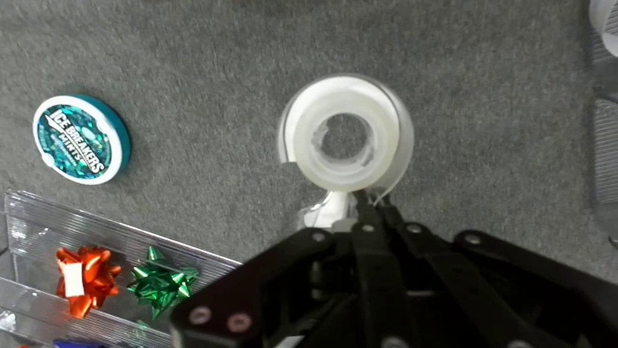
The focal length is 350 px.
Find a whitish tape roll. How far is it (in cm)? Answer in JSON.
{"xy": [599, 21], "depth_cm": 21.1}
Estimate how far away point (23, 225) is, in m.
0.37
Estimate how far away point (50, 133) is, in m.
0.30
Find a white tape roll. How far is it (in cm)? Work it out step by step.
Location: (348, 94)
Opposite edges: (279, 128), (413, 138)
Apparent size = √((413 − 279)² + (138 − 128)²) = 134 px
True size ≈ 6.3 cm
Depth = focal length × true size ÷ apparent size = 350 × 6.3 ÷ 134 = 16.5 cm
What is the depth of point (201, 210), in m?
0.33
